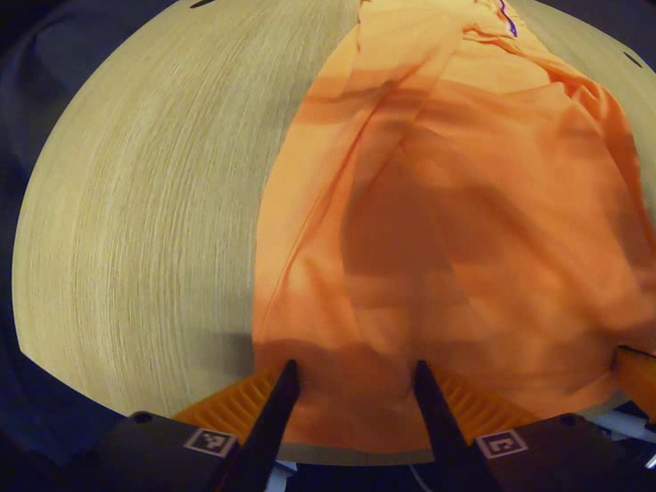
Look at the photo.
| point (176, 99) depth estimate (centimetres) | 19.7 |
| proximity winner point (217, 75) vs point (196, 289) | point (196, 289) |
| distance camera to point (200, 247) (centimetres) | 16.2 |
| farther one between point (116, 243) and point (182, 399) | point (116, 243) |
